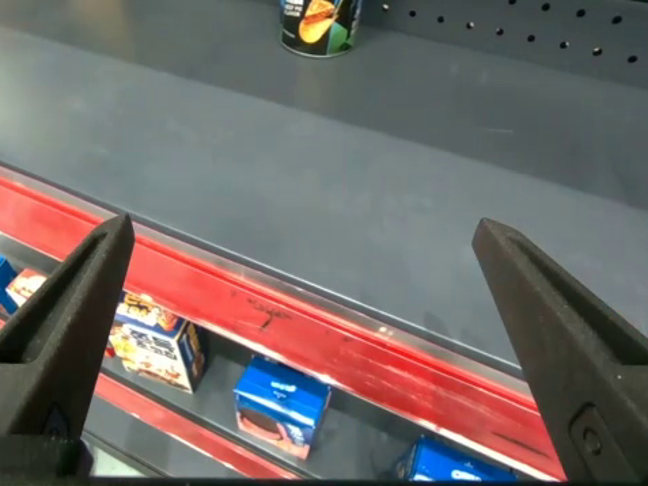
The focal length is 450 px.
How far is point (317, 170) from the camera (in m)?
0.309
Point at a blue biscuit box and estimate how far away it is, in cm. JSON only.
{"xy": [281, 398], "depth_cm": 45.5}
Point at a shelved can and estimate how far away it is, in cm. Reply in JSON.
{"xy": [318, 21], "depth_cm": 37.1}
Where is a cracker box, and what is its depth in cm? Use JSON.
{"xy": [435, 462], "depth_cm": 39.9}
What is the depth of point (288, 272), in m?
0.258
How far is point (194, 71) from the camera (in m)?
0.374
